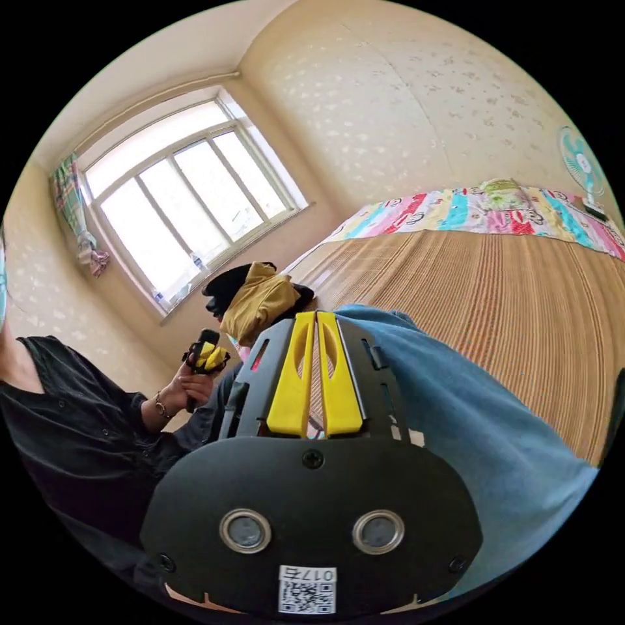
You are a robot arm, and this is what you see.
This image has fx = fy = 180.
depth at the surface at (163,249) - 1.147 meters.
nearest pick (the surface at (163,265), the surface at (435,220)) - The surface at (435,220).
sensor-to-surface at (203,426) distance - 0.424 meters.
